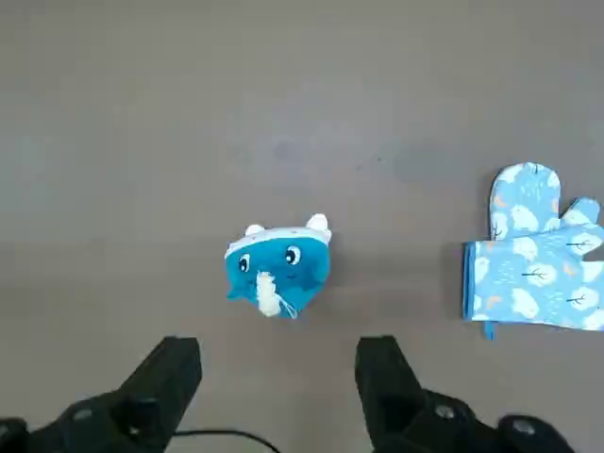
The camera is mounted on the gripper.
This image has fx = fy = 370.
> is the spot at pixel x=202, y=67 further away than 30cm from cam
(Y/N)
Y
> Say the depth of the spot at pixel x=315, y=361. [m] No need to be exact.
0.64m
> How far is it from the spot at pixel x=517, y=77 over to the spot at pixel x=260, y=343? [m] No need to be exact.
0.61m
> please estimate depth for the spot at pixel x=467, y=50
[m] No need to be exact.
0.58m
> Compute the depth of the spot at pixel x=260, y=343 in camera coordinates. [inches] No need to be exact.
25in
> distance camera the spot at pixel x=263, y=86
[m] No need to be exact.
0.59m
